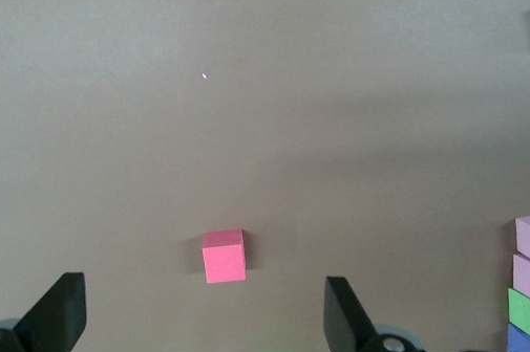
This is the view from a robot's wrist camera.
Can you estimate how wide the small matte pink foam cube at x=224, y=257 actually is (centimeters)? ~6.1 cm
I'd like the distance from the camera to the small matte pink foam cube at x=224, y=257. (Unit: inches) ~24.4 in
